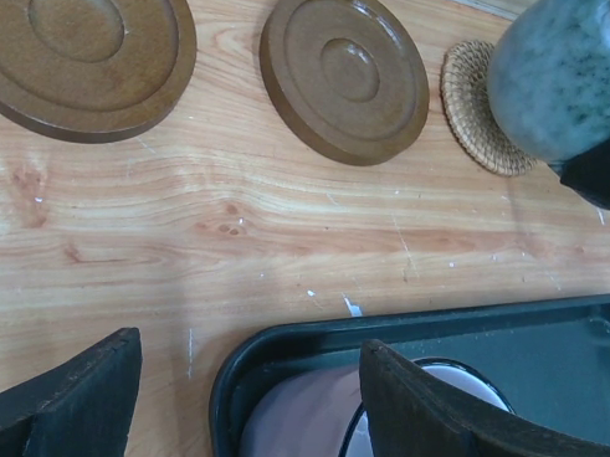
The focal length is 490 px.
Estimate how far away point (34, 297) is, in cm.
19.5
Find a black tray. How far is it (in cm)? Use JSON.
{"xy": [562, 359], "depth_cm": 32.1}
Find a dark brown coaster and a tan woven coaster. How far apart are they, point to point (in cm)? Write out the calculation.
Dark brown coaster: pixel (87, 63), depth ≈ 21.2 cm
Tan woven coaster: pixel (465, 101), depth ≈ 31.6 cm
Offset across the image ≈ 21.4 cm
Depth offset = 31.6 − 21.2 = 10.4 cm
Distance = √(offset across the image² + depth offset²) = √(21.4² + 10.4²) = 23.8 cm
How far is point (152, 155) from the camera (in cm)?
22.6
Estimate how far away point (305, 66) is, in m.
0.26
